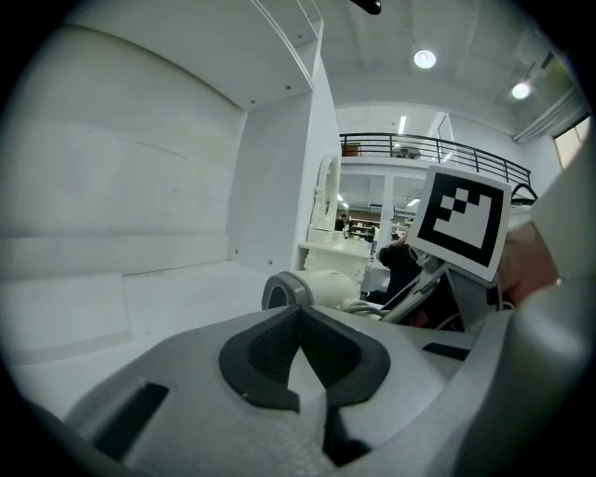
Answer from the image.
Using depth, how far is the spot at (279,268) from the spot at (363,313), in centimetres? 22.7 cm
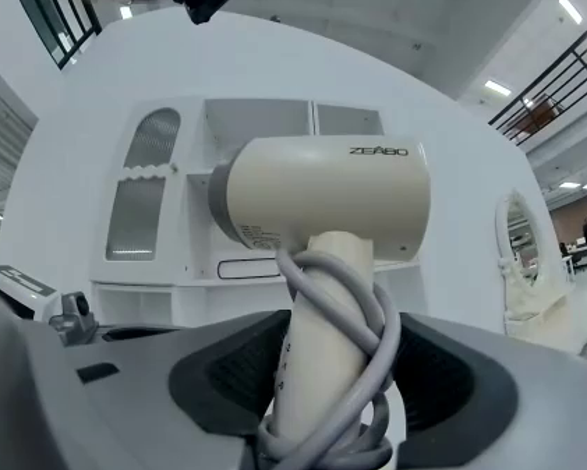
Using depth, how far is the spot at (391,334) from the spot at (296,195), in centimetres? 7.2 cm
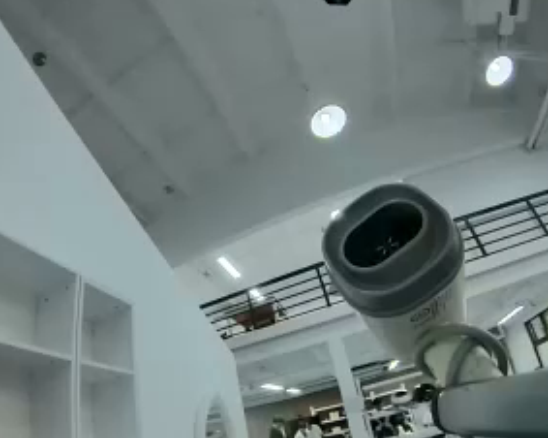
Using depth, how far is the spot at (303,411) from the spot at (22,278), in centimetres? 601.4 cm
